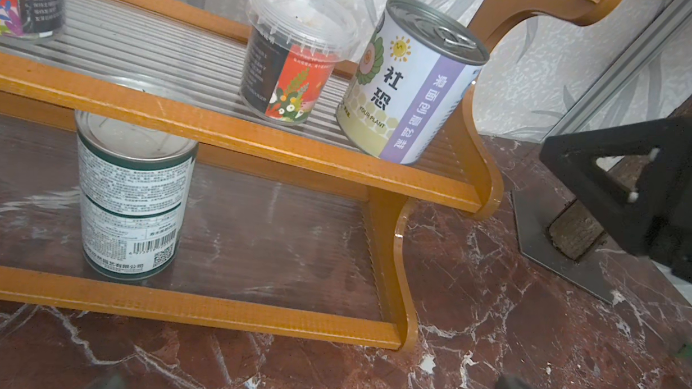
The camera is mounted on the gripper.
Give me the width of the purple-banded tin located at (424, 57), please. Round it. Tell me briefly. 3 inches, roughly.
